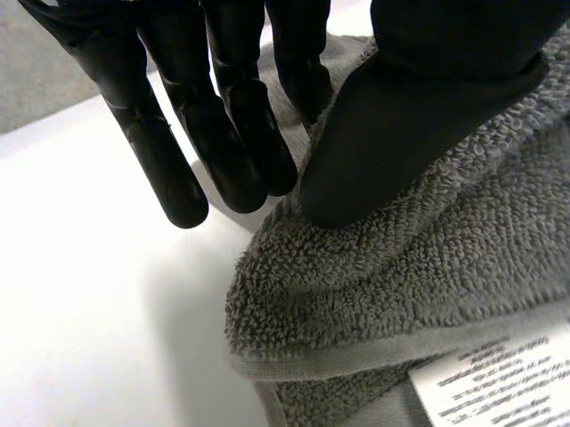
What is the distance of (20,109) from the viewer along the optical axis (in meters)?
0.591

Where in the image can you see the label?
[499, 382]

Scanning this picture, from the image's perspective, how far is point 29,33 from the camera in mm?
560

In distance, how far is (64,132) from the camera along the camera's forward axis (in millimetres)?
545

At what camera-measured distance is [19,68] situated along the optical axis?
56.9 cm

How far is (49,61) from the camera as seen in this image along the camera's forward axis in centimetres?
58.7

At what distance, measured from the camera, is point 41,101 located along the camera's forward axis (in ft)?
1.979

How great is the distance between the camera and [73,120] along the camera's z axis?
0.576m

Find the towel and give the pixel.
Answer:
[428, 285]
